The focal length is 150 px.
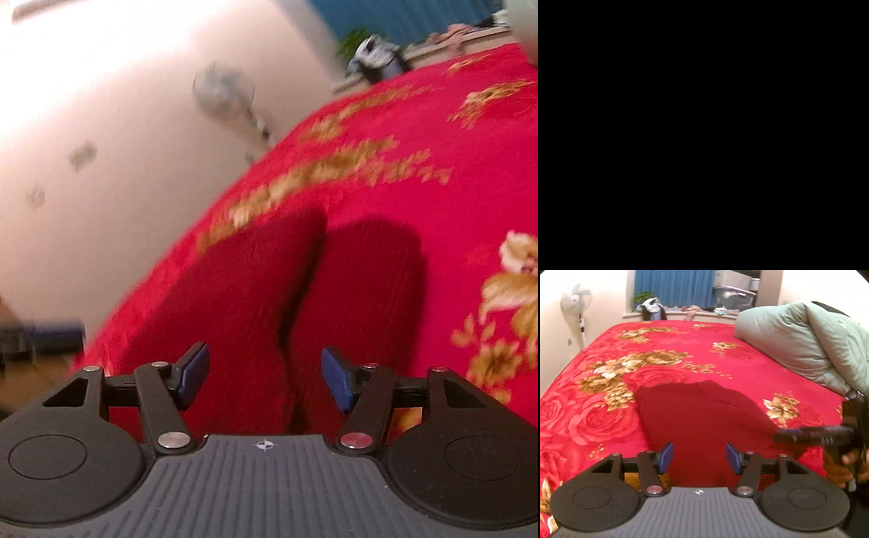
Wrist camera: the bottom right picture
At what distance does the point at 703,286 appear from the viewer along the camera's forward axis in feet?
6.803

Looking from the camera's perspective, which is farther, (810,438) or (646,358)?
(646,358)

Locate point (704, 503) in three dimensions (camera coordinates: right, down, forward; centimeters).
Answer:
(0.2, 3.8, 5.2)

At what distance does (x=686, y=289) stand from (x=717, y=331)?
161.5cm

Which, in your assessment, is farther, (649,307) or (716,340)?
(649,307)

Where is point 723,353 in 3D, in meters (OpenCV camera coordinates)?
(0.133, -0.305, 0.834)

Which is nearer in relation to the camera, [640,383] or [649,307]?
[640,383]

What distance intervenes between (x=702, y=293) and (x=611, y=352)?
2291 millimetres

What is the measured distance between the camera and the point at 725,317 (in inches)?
77.36

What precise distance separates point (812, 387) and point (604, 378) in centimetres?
104.4

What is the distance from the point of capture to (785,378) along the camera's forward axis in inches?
28.12

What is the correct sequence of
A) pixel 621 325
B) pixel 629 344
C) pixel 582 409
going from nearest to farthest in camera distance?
pixel 582 409 → pixel 629 344 → pixel 621 325

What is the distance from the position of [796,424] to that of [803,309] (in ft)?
2.267

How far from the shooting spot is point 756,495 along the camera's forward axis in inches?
2.24

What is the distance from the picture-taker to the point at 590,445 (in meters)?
0.301

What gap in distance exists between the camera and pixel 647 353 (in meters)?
0.729

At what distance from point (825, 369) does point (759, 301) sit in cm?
181.2

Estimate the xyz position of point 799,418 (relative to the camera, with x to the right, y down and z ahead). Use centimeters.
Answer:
(35.8, 4.0, 47.2)

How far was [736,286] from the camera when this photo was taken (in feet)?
6.116

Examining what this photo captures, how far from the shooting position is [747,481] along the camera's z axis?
0.216 feet

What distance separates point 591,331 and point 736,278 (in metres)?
2.350

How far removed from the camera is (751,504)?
0.050m

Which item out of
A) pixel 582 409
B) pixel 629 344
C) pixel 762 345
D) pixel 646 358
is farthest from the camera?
pixel 762 345
